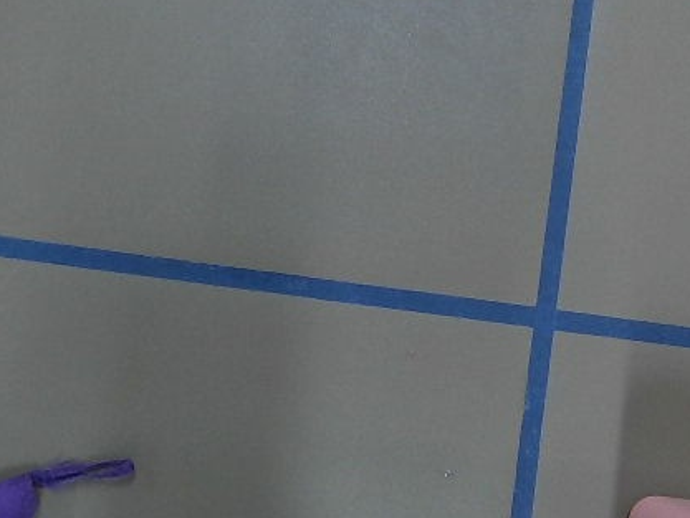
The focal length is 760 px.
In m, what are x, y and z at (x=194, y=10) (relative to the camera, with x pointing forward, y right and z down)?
(0.375, -0.073, -0.120)

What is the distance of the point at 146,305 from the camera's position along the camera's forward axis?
0.364 m

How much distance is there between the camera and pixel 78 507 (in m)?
0.357

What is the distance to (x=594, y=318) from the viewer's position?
363mm

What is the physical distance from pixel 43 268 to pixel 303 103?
0.146 meters

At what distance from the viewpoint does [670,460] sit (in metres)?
0.358

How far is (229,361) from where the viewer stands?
36.2 centimetres

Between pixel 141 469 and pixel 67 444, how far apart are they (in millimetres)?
37

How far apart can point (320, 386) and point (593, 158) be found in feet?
0.564

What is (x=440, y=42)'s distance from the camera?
0.373 metres

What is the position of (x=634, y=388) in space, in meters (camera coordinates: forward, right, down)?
(0.361, 0.138, 0.062)

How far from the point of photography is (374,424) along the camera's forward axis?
360 mm

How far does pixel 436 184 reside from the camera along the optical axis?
1.208 feet

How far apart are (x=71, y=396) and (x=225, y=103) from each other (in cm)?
15.6

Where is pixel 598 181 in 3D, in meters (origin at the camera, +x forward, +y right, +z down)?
(0.368, 0.123, -0.038)

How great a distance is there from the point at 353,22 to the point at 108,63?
0.120 metres

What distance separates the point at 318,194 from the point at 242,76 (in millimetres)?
68

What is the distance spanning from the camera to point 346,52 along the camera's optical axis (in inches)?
14.69
